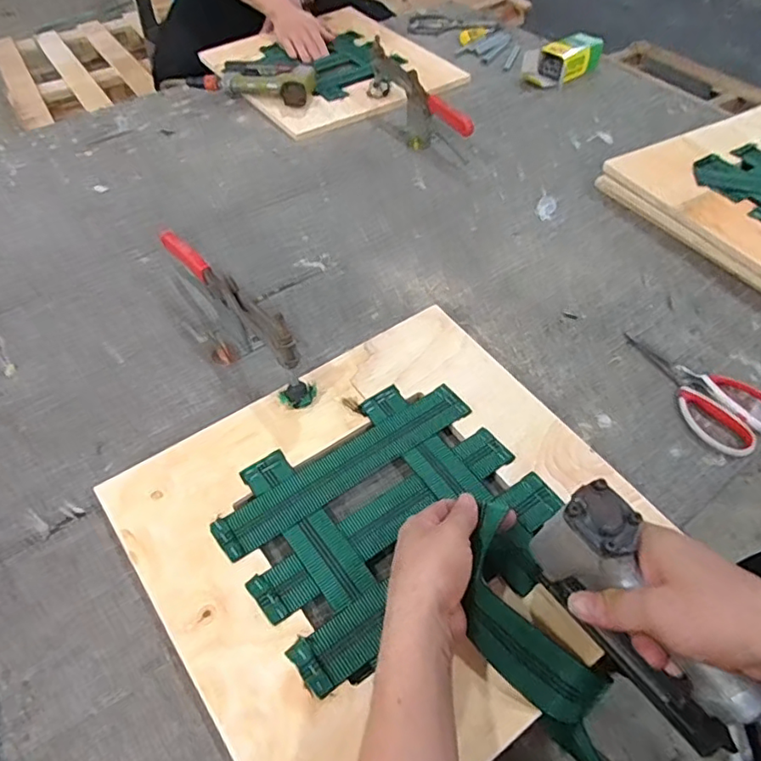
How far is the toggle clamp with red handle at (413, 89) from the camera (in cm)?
100.2
